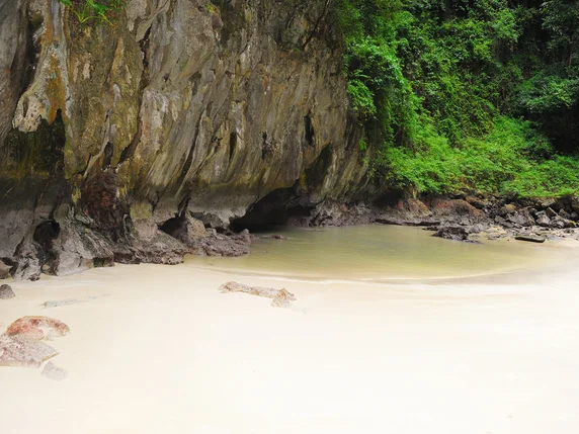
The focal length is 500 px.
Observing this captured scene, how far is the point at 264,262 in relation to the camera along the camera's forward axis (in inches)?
376

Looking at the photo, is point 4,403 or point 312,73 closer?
point 4,403

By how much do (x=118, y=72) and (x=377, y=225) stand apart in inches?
527

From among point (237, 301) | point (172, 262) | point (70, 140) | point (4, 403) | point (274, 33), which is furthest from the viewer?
point (274, 33)

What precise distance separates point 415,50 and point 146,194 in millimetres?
18868

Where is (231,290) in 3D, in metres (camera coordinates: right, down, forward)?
(-0.70, 0.89, 6.01)

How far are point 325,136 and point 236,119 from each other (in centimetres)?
494

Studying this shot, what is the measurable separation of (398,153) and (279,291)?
15163 mm

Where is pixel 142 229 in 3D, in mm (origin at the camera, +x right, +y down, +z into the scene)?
(-2680, 222, 9098)

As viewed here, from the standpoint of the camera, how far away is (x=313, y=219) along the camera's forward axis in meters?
18.0

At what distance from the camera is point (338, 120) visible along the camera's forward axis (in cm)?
1599

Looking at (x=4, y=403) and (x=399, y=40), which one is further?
(x=399, y=40)

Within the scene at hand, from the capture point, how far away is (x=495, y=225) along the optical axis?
63.3 feet

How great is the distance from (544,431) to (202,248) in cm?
795

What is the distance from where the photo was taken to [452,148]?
23.4 meters

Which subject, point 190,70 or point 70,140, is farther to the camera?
point 190,70

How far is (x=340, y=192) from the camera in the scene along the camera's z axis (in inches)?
724

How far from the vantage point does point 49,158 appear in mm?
6476

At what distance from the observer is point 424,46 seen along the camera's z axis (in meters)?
24.5

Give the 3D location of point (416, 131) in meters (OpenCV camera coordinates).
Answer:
(5.57, -3.77, 21.98)

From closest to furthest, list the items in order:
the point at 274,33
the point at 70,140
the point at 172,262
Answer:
the point at 70,140
the point at 172,262
the point at 274,33

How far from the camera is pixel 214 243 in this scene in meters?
10.4

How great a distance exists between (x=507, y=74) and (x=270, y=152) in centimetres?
1977
